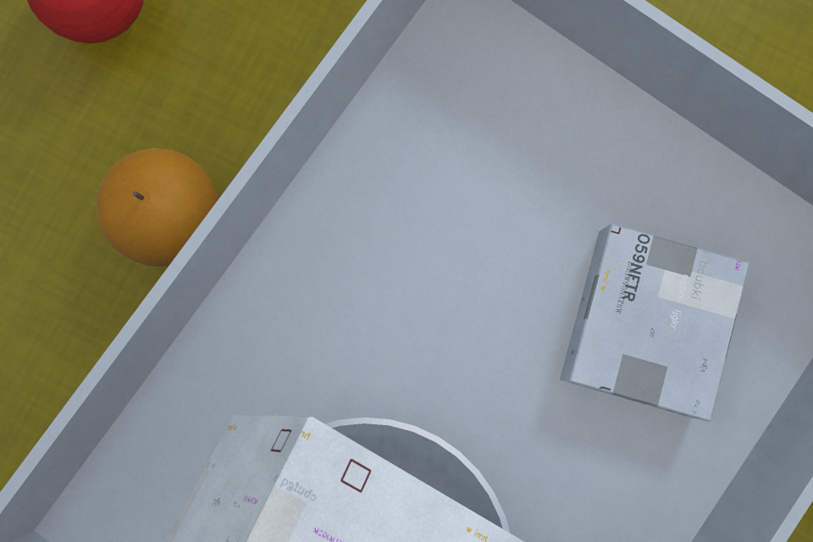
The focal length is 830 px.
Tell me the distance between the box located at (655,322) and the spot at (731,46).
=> roughly 171mm
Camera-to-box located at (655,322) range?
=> Roughly 425mm from the viewpoint.
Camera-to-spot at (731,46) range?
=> Somewhere near 473mm.
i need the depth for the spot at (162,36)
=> Depth: 473mm.
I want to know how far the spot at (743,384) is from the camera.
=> Its depth is about 451mm.
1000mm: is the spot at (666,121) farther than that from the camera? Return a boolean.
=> False
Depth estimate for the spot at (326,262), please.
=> Estimated at 457mm.
